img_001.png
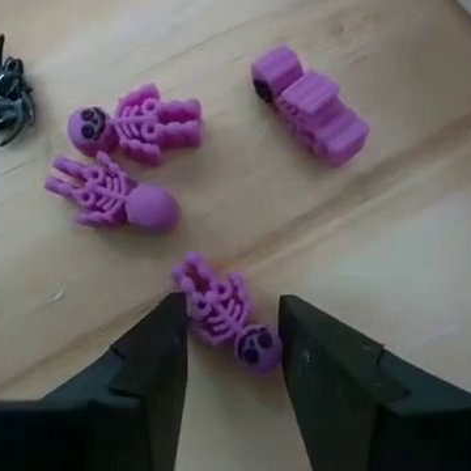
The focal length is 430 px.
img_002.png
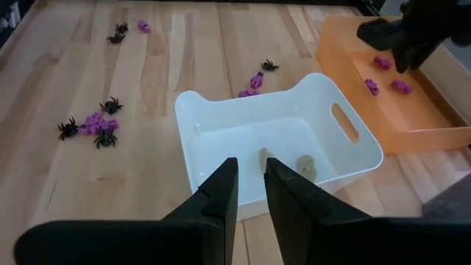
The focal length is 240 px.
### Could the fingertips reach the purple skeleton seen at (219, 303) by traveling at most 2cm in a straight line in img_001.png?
yes

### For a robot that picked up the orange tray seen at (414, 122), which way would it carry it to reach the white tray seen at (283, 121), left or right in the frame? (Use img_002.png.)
left

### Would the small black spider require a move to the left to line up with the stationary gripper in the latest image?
no

